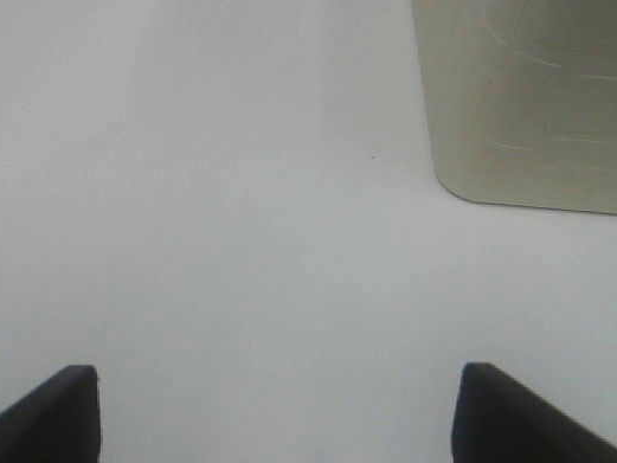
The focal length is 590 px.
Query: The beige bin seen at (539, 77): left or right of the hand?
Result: Confirmed: right.
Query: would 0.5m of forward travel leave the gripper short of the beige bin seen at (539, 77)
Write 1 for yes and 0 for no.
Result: 0
